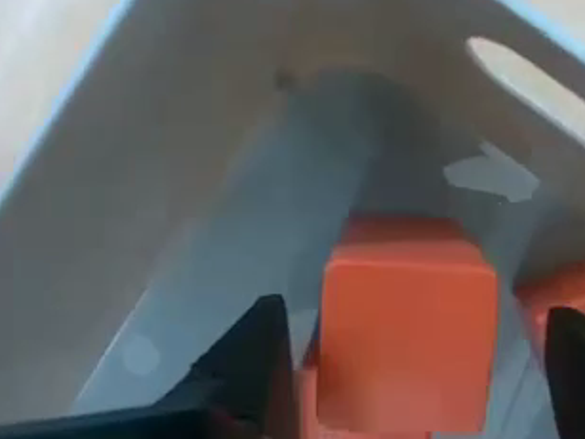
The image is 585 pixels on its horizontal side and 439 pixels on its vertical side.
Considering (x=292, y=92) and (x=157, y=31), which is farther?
(x=292, y=92)

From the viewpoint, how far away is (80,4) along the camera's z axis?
6.73 inches

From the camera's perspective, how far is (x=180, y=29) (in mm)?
102

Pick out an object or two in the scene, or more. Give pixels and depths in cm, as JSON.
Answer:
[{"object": "red cube", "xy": [406, 325], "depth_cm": 10.2}]

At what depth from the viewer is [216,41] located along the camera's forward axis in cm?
11.7

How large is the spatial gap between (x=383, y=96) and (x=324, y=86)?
15 millimetres

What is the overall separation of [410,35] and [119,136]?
0.06 meters

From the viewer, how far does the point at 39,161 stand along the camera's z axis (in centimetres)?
9.3

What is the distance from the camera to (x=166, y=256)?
0.557 feet

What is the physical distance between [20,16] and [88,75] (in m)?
0.10

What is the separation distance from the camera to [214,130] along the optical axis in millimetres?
150

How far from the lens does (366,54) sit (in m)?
0.15

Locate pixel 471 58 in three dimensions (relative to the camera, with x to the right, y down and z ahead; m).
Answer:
(0.035, -0.032, 0.117)

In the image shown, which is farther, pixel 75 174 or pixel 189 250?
pixel 189 250

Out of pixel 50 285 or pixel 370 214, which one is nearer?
pixel 50 285

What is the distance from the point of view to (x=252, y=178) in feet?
0.55

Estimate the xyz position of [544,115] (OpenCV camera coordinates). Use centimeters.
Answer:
(5.3, -2.2, 12.4)

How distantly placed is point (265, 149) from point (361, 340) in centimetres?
7.5
